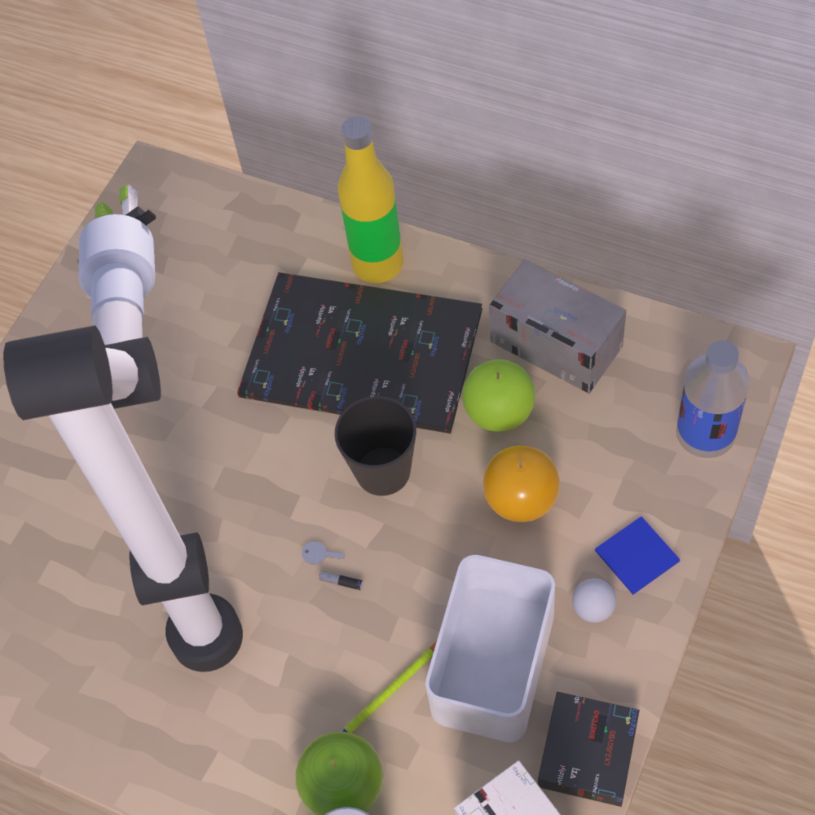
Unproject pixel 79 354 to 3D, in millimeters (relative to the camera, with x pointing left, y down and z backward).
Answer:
(218, -35, -945)

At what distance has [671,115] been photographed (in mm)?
1620

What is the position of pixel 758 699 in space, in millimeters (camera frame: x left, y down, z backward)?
(-561, 467, -2273)

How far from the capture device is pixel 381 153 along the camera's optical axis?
6.287 feet

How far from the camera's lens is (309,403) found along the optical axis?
1.54 m

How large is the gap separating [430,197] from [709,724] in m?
0.96

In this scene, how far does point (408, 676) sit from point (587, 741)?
184 mm

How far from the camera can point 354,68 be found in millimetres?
1790

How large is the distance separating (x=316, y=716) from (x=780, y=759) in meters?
1.11

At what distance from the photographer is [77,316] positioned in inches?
64.30

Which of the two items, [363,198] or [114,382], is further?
[363,198]

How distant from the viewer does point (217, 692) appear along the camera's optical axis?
1393 mm

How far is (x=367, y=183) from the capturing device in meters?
1.49

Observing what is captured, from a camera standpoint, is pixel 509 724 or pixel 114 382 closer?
pixel 114 382

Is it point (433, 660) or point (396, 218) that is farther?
point (396, 218)

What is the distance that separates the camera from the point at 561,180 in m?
1.80

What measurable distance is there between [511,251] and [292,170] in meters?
0.34
